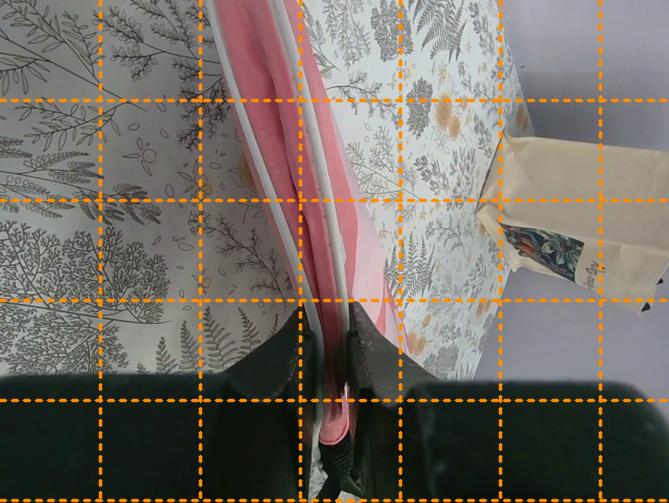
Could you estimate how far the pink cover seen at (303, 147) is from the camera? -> Roughly 11.0 centimetres from the viewpoint.
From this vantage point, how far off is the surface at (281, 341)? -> It's 10.1 centimetres away.
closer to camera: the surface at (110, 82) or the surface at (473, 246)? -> the surface at (110, 82)
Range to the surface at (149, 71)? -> Roughly 22.6 centimetres from the viewpoint.
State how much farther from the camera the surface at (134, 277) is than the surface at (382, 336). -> 14.3 centimetres farther.
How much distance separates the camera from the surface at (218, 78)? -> It's about 25.8 centimetres away.
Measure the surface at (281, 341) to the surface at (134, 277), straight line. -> Close to 18.3 centimetres.
